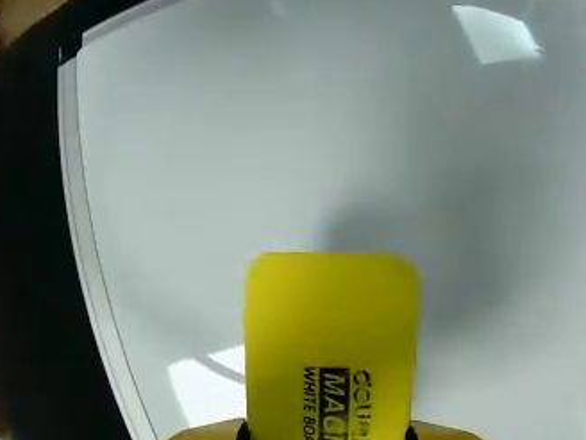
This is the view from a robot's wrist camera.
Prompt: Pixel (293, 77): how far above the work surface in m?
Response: 0.00

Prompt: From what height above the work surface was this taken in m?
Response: 0.19

